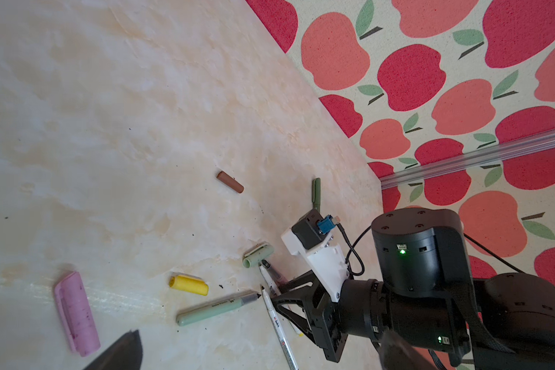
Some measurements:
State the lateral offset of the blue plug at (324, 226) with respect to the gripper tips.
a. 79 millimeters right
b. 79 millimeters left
a. 79 millimeters right
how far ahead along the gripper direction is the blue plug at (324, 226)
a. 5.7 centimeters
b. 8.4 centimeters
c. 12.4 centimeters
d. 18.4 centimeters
d. 18.4 centimeters
